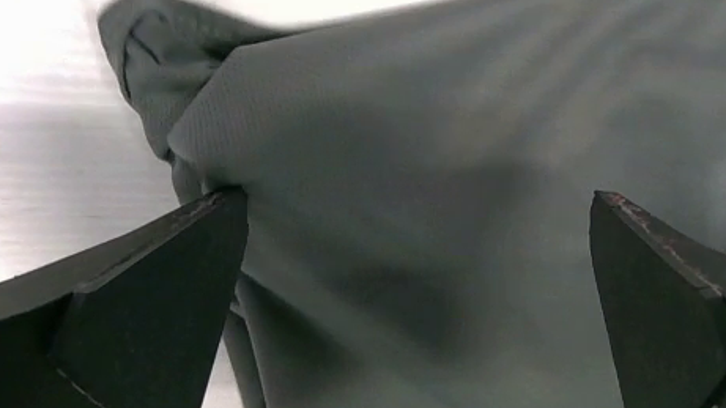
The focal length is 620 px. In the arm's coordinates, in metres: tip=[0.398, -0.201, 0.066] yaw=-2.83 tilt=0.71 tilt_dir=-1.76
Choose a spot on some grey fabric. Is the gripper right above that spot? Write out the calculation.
Grey fabric: at (419, 152)
Going straight down, the gripper lands at: (373, 162)
Gap right in the image ~ 0.015 m
Gap up in the image ~ 0.001 m
Image right, in the arm's axes = (cos(yaw), sin(yaw)) = (cos(-2.83), sin(-2.83)) = (-0.952, -0.307)
Image up, in the arm's axes = (-sin(yaw), cos(yaw)) = (0.307, -0.952)
Move = gap right * image right + gap up * image up = 0.015 * (-0.952, -0.307) + 0.001 * (0.307, -0.952) = (-0.014, -0.006) m
New position = tip + move = (0.398, -0.201) + (-0.014, -0.006) = (0.384, -0.207) m
Distance to move = sqrt((-0.014)**2 + (-0.006)**2) = 0.015 m
Lined up (within 0.02 m)? 0.015 < 0.02, so yes
